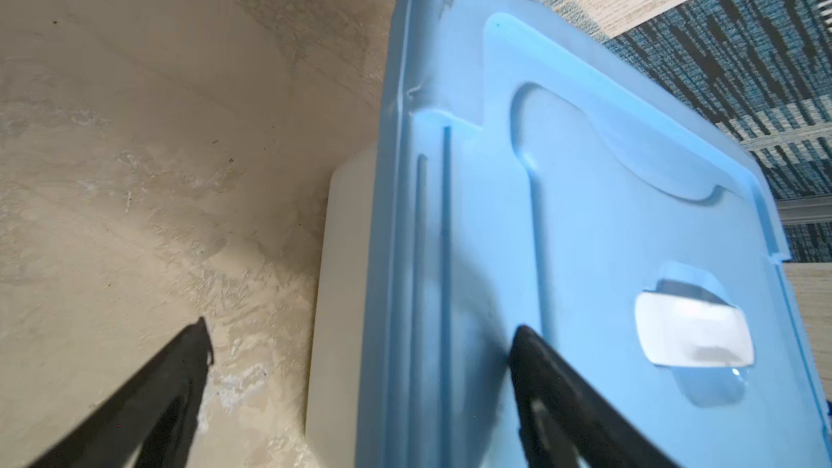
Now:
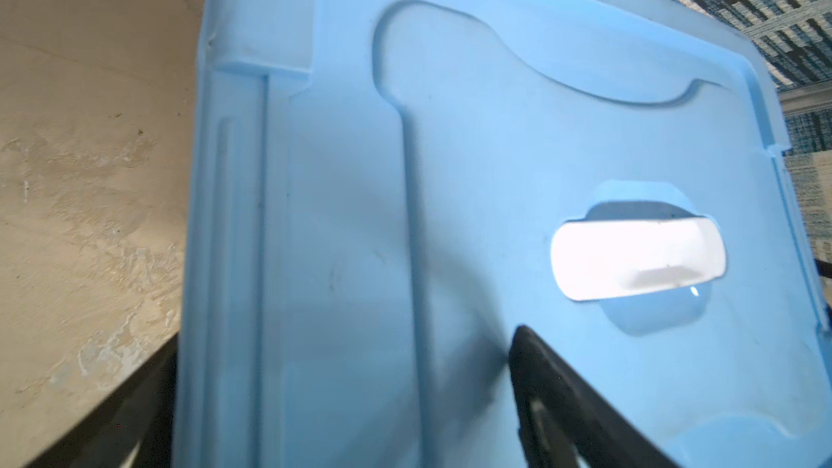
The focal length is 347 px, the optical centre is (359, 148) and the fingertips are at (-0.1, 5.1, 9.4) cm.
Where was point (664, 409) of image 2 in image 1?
out of view
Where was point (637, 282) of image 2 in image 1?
[697, 356]
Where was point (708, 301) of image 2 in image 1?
[746, 386]
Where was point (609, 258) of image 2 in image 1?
[675, 329]
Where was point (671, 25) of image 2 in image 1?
[702, 137]
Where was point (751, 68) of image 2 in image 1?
[757, 183]
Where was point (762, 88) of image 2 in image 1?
[766, 201]
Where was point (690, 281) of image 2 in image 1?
[735, 363]
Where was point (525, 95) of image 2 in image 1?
[610, 177]
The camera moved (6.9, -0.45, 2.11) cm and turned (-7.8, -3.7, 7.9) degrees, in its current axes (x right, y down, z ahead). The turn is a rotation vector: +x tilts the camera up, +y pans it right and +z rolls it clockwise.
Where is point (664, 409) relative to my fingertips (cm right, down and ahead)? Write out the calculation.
In image 1: out of view, so can't triangulate
Estimated depth ≈ 11.6 cm
Right of the camera ≈ 10.3 cm
Down from the camera ≈ 8.2 cm
Offset = (right, down, depth) - fingertips = (10.3, 8.2, 11.6) - (-0.1, 5.1, 9.4) = (10.4, 3.1, 2.2) cm
Between the fingers? no
